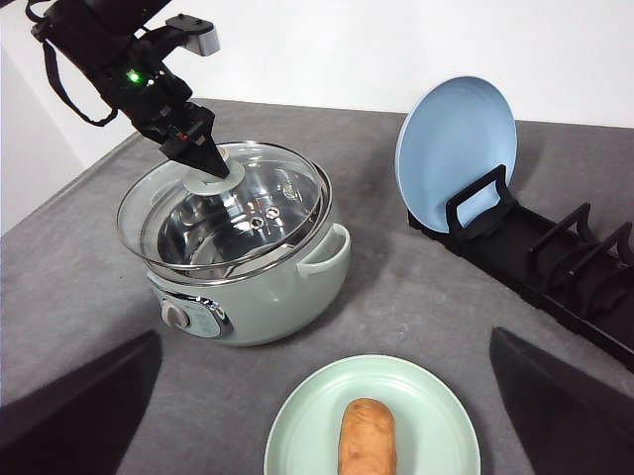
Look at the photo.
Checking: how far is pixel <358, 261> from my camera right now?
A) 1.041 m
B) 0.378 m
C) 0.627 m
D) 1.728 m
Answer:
C
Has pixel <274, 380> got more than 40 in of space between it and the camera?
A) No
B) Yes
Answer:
A
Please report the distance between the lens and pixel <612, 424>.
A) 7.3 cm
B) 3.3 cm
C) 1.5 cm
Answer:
A
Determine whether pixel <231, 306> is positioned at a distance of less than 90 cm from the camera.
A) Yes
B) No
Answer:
A
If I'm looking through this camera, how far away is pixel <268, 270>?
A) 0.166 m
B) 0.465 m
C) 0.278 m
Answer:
B
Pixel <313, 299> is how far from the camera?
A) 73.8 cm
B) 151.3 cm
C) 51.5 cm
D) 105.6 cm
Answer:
C
